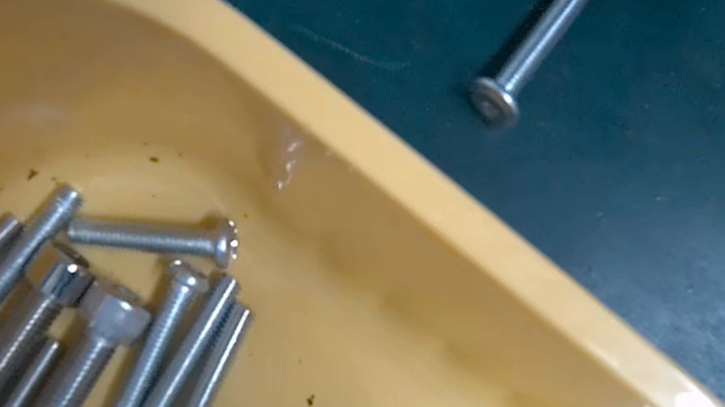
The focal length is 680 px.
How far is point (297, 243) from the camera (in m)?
0.136
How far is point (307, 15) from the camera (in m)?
0.139
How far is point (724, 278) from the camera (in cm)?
14.4
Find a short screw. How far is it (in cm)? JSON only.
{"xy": [120, 234], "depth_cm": 13.4}
